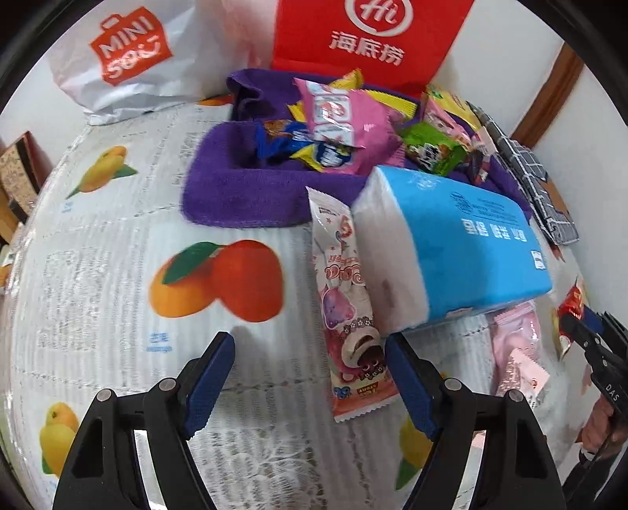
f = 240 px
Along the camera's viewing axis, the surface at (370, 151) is 14.3 centimeters out.
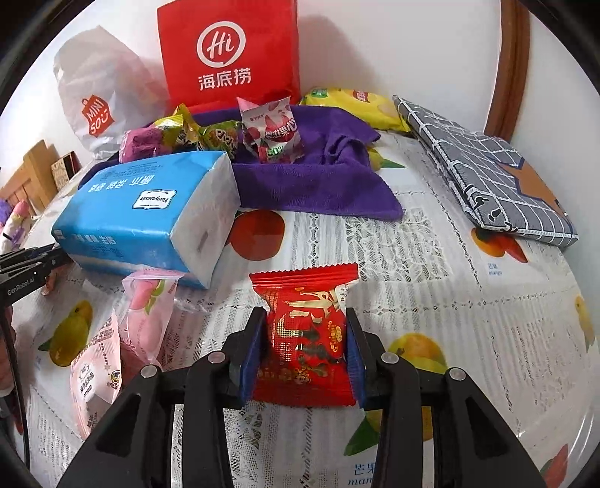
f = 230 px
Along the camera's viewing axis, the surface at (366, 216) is 17.8 centimeters out.
